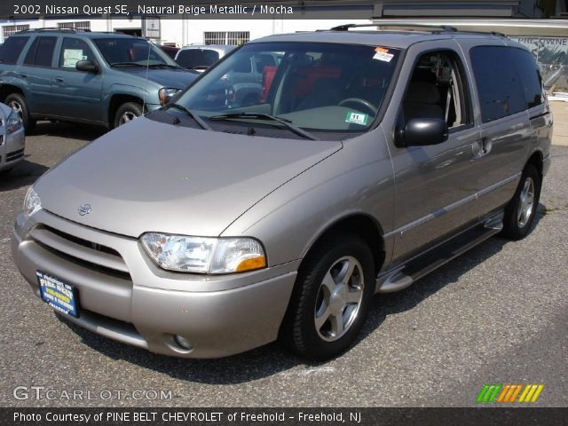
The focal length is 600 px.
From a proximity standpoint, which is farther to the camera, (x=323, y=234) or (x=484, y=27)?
(x=484, y=27)

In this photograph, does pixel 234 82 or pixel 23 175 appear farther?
pixel 23 175

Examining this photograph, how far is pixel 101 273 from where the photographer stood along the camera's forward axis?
2.86m

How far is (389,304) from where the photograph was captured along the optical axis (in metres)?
4.11

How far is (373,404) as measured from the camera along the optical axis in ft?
9.71

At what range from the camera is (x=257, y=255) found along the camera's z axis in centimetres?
275

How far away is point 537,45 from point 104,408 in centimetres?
2414

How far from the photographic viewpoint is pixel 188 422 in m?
2.77

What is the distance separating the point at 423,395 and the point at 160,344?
1358mm

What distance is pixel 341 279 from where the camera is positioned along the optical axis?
329 cm

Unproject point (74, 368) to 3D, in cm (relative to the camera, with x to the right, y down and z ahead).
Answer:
(-111, 82, 316)

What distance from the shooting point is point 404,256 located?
3.82 meters

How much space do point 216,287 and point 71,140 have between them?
8.49 meters

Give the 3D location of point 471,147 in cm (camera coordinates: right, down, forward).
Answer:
(133, -46, 424)

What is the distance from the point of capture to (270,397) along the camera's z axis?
9.76 ft

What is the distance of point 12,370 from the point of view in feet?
10.2

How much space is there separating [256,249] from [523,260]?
10.7 feet

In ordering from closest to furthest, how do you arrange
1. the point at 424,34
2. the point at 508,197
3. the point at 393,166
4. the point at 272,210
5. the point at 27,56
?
the point at 272,210 < the point at 393,166 < the point at 424,34 < the point at 508,197 < the point at 27,56

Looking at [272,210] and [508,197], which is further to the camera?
[508,197]

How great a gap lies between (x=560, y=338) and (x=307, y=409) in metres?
1.82

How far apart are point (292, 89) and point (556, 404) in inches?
94.3

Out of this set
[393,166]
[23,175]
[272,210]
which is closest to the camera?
[272,210]

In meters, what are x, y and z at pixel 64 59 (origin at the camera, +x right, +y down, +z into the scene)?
(-3.65, -2.54, 9.91)
